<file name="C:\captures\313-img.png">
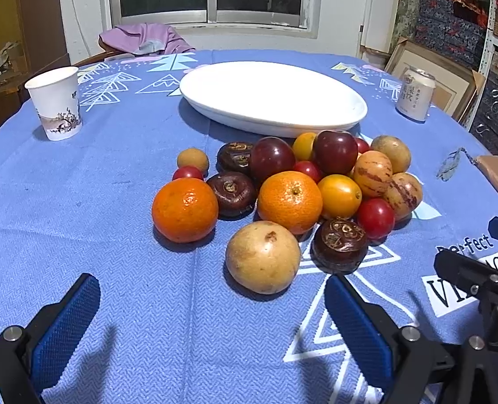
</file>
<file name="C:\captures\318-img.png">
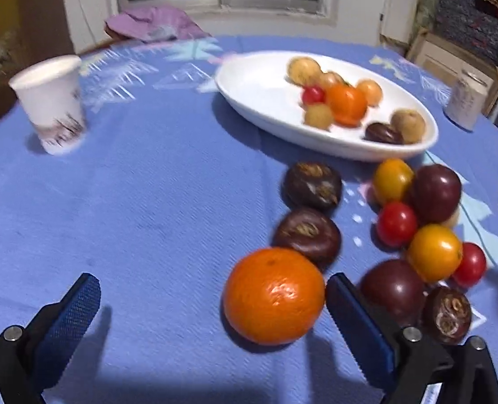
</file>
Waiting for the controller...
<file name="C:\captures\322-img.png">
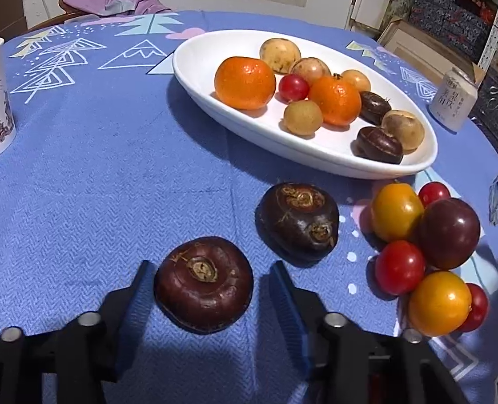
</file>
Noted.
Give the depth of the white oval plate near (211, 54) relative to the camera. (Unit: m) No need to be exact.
Around 0.25 meters.
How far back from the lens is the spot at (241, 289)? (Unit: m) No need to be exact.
Looks like 0.11 meters.
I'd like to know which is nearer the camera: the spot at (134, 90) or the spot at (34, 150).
The spot at (34, 150) is closest.
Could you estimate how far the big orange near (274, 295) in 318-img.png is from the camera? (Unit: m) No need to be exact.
That's 0.10 meters.
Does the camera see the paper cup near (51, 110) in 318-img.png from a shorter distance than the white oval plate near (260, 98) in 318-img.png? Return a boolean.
True
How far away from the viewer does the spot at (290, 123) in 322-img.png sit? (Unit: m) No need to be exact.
It's 0.19 meters away.
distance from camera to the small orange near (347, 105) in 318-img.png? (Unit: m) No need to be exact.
Maybe 0.24 meters.
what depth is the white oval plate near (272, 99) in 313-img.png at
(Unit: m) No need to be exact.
0.38 meters or so.
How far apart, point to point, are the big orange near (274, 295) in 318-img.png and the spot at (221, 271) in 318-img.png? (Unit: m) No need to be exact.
roughly 0.06 meters
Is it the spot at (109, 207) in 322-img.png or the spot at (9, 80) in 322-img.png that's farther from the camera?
The spot at (9, 80) in 322-img.png, it's more distant.
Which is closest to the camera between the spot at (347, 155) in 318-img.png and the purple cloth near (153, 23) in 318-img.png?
It looks like the spot at (347, 155) in 318-img.png is nearer.
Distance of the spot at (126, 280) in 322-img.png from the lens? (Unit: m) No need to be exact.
Somewhere near 0.12 meters.
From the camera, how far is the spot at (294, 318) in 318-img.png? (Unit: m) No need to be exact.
Somewhere near 0.10 meters.
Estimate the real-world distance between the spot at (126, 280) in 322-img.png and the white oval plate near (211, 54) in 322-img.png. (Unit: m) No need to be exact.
Around 0.23 meters.
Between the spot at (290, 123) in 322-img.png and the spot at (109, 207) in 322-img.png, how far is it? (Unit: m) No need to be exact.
Just about 0.13 meters.
